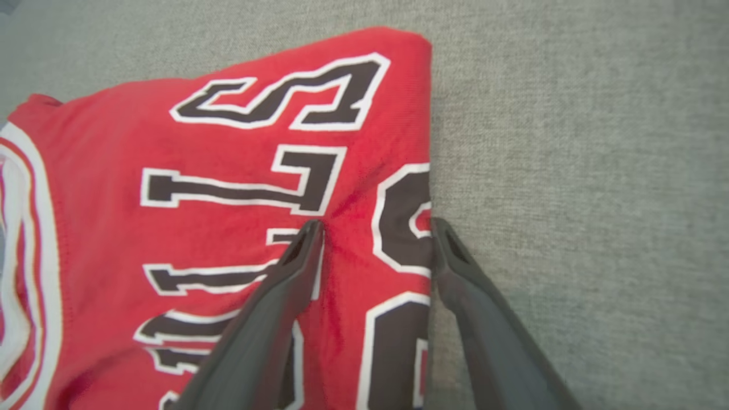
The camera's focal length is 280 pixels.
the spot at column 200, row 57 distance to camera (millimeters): 166
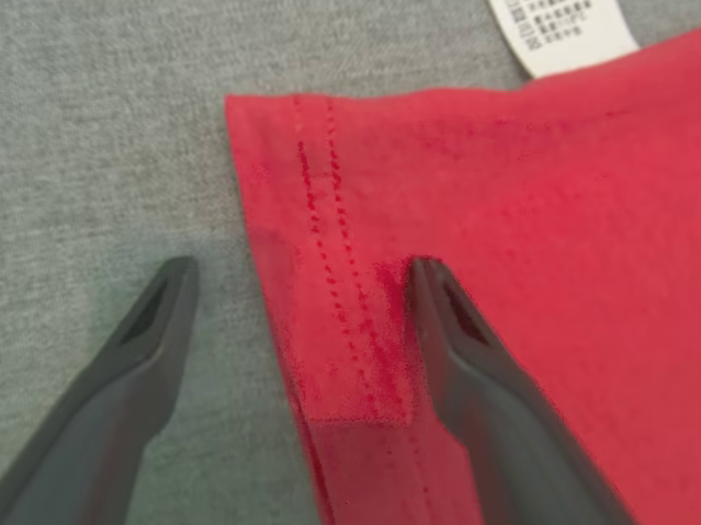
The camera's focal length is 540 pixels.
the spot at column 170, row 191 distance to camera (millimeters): 90
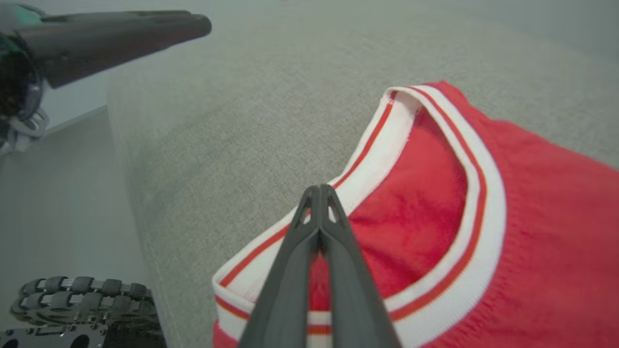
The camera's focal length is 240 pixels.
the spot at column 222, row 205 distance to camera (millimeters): 173
